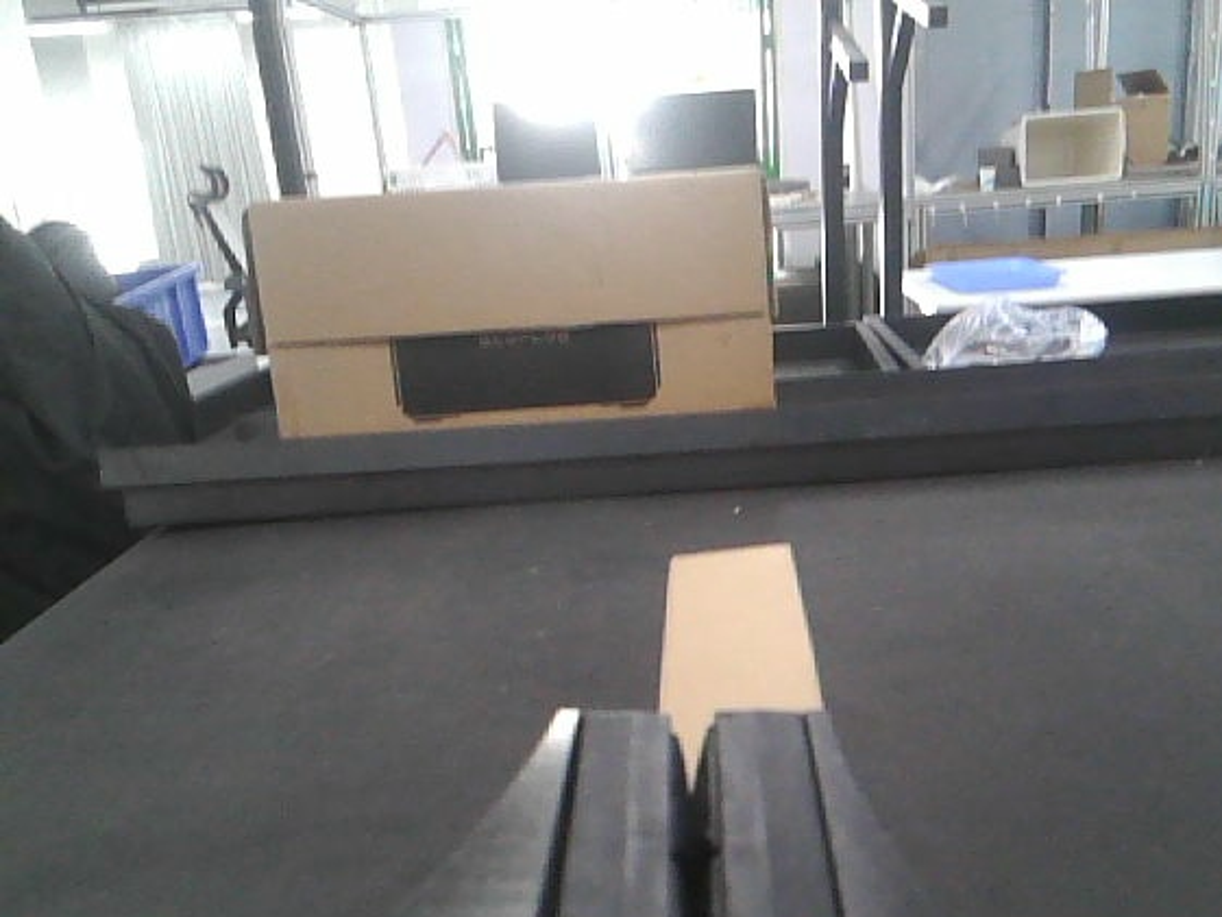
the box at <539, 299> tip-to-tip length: 46.0 cm
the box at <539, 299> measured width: 21.1 cm
